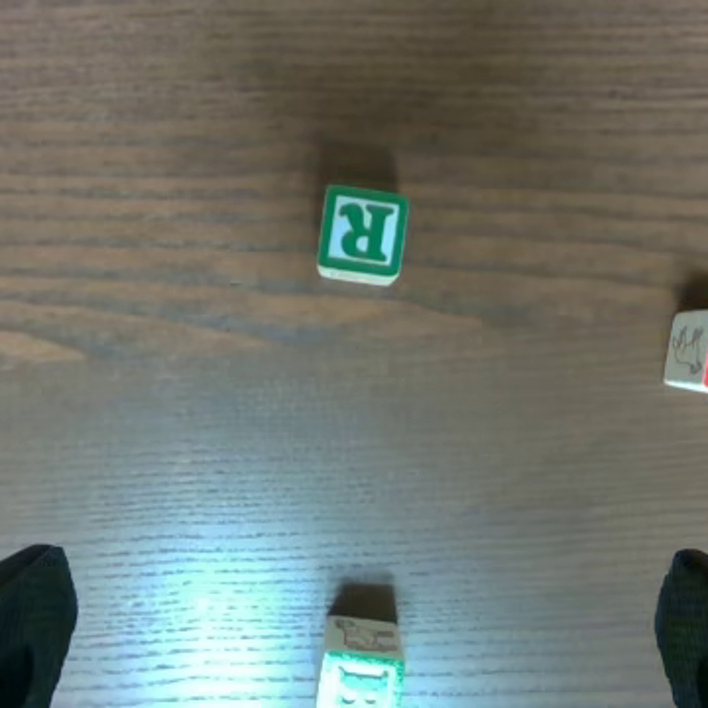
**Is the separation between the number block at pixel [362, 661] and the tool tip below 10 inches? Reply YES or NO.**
YES

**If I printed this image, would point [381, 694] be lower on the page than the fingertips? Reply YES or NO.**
YES

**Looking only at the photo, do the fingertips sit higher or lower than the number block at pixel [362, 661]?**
higher

